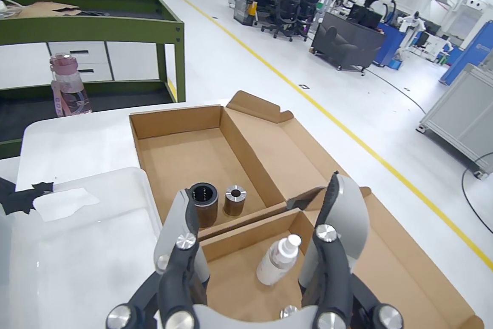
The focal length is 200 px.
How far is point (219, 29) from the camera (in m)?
3.132
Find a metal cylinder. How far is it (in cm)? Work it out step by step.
Location: (235, 195)
Endpoints: (230, 216), (237, 185)
Size in pixels = sqrt((237 - 230)**2 + (216 - 185)**2) = 32 px
Physical size ~ 6.2 cm
Distance from the camera = focal length * physical size / size in pixels = 200 * 6.2 / 32 = 38.8 cm
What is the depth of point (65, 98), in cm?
66.2
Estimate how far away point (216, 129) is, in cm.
54.8
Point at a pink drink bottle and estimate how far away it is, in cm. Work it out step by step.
Location: (70, 98)
Endpoints: (52, 86), (82, 81)
Size in pixels = sqrt((82 - 52)**2 + (86 - 81)**2) = 30 px
Physical size ~ 9.3 cm
Distance from the camera = focal length * physical size / size in pixels = 200 * 9.3 / 30 = 62.0 cm
